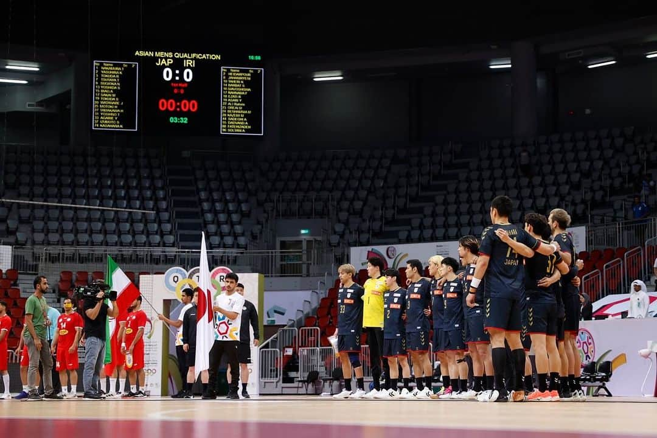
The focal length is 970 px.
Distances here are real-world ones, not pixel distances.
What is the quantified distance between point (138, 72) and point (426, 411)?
21005 mm

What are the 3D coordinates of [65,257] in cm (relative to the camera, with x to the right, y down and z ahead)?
(-694, 100, 2558)

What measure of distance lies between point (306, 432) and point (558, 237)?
230 inches

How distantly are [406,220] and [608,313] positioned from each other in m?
10.3

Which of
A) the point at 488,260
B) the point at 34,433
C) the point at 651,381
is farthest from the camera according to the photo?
the point at 651,381

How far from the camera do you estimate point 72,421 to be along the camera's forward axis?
6293 millimetres

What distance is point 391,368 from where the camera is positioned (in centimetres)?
1328

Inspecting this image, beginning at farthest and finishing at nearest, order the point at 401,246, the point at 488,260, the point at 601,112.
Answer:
the point at 601,112, the point at 401,246, the point at 488,260

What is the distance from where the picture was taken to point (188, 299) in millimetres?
16422

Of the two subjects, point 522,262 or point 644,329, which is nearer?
point 522,262

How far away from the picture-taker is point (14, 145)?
31.0m

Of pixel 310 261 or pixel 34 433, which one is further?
pixel 310 261

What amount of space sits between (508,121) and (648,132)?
5560mm

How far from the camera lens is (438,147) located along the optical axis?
101ft

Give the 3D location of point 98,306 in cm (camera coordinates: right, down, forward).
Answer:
(-324, 123, 1367)

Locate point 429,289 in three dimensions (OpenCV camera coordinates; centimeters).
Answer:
(138, 97, 1326)

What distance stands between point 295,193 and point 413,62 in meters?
5.90

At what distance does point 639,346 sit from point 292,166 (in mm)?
17444

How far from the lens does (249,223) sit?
2941 centimetres

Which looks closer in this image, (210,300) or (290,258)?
(210,300)

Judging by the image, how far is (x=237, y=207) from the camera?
29484 millimetres

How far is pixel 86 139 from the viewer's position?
31.3 meters

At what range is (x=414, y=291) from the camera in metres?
13.2
